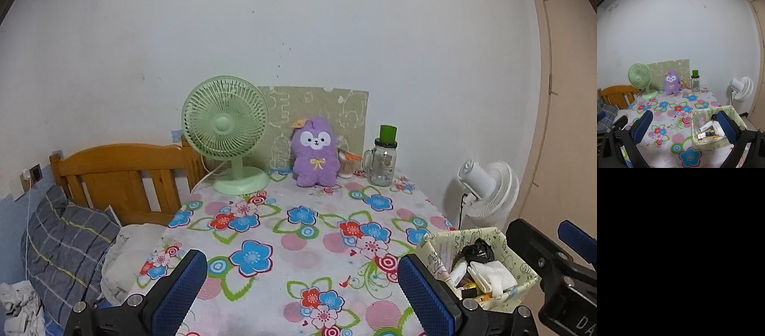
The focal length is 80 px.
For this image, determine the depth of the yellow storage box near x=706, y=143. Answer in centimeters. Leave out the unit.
17.1

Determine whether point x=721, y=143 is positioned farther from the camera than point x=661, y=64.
no

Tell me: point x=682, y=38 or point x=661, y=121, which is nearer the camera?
point x=661, y=121

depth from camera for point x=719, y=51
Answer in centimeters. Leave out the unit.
70.9

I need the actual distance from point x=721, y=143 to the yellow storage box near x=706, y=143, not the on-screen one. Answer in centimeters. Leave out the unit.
6.5

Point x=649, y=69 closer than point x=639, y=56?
yes

